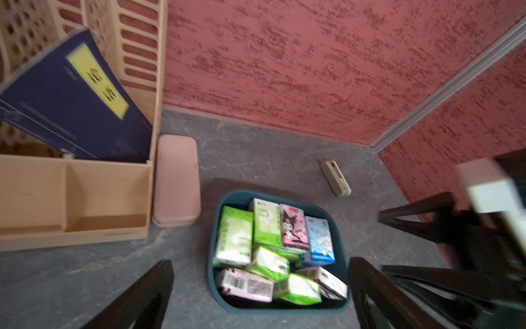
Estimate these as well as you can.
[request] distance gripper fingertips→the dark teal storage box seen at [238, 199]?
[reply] 23.2 centimetres
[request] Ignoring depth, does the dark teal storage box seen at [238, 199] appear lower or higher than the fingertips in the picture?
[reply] higher
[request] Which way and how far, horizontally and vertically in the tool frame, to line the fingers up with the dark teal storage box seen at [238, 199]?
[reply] left 3.9 centimetres, down 11.1 centimetres
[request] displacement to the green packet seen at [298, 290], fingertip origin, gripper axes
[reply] right 5.2 centimetres, down 17.4 centimetres, forward 9.1 centimetres
